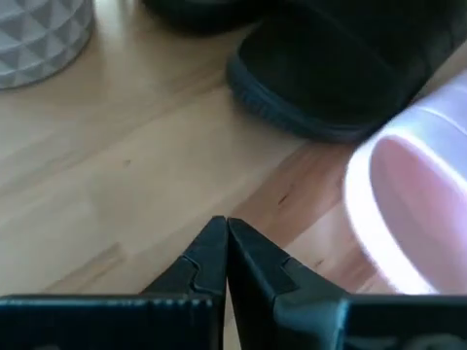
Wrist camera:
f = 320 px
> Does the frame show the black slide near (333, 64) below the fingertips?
No.
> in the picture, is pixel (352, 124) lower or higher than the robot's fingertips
Pixel (352, 124) is higher in the picture.
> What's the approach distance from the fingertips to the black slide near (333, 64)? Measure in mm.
122 mm ahead.
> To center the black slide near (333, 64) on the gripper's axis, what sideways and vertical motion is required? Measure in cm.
You'd move 8 cm to the right and 5 cm up.
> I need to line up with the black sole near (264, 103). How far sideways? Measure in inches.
About 1 in to the right.
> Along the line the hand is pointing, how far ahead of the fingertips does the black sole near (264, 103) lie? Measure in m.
Around 0.09 m forward.
